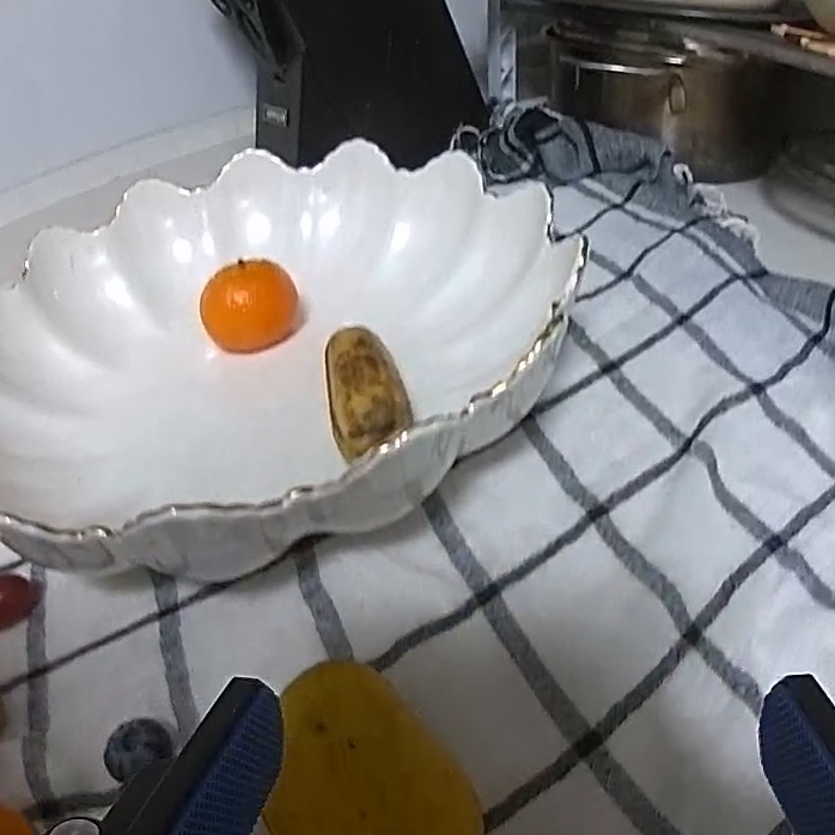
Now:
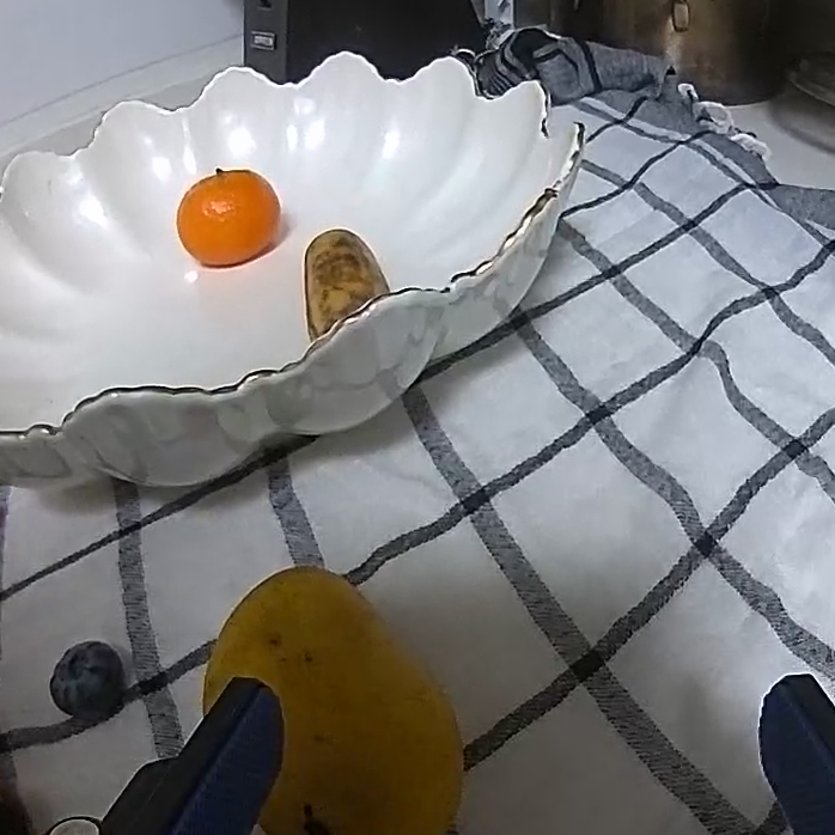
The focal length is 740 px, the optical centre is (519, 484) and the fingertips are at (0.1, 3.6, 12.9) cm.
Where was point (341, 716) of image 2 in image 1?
[378, 792]
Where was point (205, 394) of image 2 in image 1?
[254, 509]
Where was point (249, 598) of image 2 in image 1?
[292, 688]
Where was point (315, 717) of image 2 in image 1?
[357, 794]
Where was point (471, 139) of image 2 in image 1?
[478, 236]
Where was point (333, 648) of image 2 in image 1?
[369, 734]
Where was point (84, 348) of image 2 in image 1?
[111, 426]
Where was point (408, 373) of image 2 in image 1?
[430, 482]
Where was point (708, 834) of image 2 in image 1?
out of view
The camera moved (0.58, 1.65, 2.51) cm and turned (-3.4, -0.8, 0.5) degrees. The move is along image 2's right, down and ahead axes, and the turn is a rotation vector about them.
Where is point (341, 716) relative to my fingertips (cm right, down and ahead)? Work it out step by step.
In image 1: (378, 792)
Lens distortion: noticeable, but triangulation still works here
With the camera's turn undone = (378, 792) rotated by (3.4, 0.8, -0.5) degrees = (394, 742)
Shift in x = 394 - 341 = 53 px
Pixels from centre = 394 - 519 = -125 px
Depth = (focal length × move right - pixels from centre × move ahead) / shift = (740 × 0.58 - (-125) × 2.51) / 53 = (429.2 - (-313.75)) / 53 = 742.95 / 53 = 14.0 cm
Right of the camera ≈ -3.6 cm
Down from the camera ≈ 4.7 cm
Offset = (right, down, depth) - fingertips = (-3.6, 4.7, 14.0) - (0.1, 3.6, 12.9) = (-3.7, 1.1, 1.1) cm
Between the fingers? maybe
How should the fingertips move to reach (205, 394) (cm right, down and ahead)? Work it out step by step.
In image 1: (254, 509)
Lens distortion: too large to triangulate
Estimated depth ≈ 15.4 cm
Right of the camera ≈ -7.0 cm
Down from the camera ≈ -2.0 cm
Offset = (right, down, depth) - fingertips = (-7.0, -2.0, 15.4) - (0.1, 3.6, 12.9) = (-7.1, -5.6, 2.5) cm
Between the fingers? no
